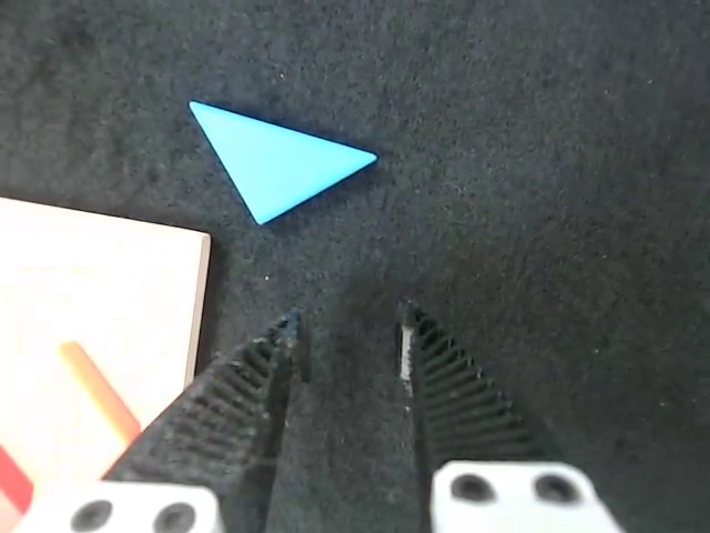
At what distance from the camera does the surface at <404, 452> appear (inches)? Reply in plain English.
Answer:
In this image, the depth of the surface at <404, 452> is roughly 5.7 inches.
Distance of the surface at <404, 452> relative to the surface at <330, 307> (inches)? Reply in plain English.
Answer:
The straight-line distance between the surface at <330, 307> and the surface at <404, 452> is 1.8 inches.
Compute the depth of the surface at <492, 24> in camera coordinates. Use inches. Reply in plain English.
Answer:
The distance between the lens and the surface at <492, 24> is 5.2 inches.
